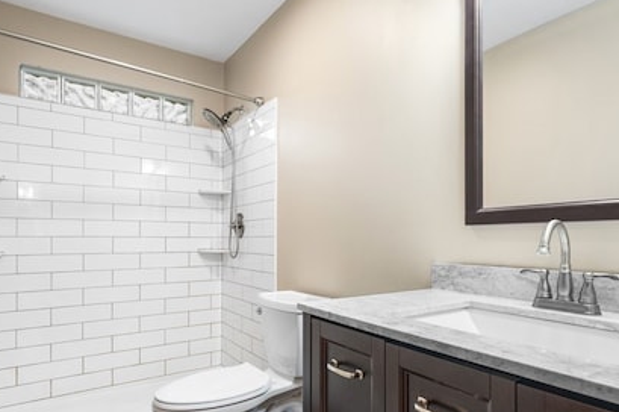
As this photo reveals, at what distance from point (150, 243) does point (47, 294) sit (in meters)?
0.69

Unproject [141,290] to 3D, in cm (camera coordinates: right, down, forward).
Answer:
(-119, 61, 298)

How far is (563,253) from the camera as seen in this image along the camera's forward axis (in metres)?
1.04

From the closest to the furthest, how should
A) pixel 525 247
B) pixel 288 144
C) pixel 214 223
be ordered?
pixel 525 247
pixel 288 144
pixel 214 223

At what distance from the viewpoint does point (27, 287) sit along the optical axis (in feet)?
8.75

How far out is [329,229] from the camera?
82.5 inches

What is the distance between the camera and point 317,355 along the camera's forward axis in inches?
44.4

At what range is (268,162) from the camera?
8.74 ft

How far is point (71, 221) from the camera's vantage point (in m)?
2.82

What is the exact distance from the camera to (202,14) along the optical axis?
2.78 m

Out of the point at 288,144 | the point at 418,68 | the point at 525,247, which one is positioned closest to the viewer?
the point at 525,247

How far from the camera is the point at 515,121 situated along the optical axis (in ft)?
4.24

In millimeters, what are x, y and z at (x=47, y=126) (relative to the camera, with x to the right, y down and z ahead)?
(-1658, -492, 2796)

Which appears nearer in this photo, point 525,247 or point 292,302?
point 525,247

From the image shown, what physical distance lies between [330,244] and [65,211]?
6.08 ft

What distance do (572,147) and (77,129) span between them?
2889mm

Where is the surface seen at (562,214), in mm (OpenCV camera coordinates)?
(728, 26, 1112)

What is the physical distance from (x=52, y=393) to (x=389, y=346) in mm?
2696

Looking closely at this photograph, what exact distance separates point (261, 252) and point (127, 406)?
1.26 metres

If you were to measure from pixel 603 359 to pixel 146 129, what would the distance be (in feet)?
9.88

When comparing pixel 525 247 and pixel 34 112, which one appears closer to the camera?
pixel 525 247

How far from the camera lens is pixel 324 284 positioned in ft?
6.89

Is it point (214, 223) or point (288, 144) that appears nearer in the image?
point (288, 144)
